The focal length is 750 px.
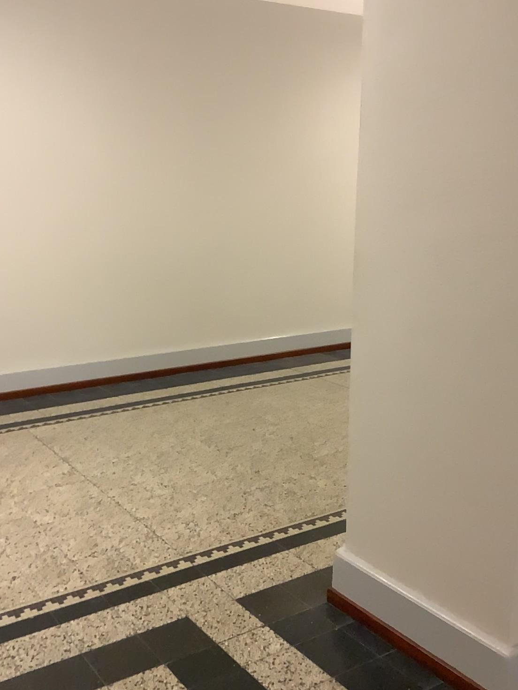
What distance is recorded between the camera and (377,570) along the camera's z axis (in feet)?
8.56

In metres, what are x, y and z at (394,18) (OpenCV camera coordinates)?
(0.41, -0.99, 2.28)

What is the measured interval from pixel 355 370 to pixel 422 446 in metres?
0.36

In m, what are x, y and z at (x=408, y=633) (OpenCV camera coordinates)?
(0.49, 0.94, 2.47)

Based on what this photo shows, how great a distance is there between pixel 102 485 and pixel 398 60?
100 inches

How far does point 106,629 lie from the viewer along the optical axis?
258 centimetres

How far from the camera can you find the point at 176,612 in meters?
2.70

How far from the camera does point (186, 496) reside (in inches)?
147

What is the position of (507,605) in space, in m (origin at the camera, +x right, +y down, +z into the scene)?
(0.72, 0.76, 2.21)

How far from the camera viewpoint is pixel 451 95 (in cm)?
212

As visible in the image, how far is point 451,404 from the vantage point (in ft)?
7.39

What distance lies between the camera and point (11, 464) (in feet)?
13.5

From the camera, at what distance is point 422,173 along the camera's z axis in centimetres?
224

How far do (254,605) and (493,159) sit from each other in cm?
175

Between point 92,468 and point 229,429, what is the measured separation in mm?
1026

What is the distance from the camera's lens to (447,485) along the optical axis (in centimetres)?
230

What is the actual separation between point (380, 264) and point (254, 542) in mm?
1449
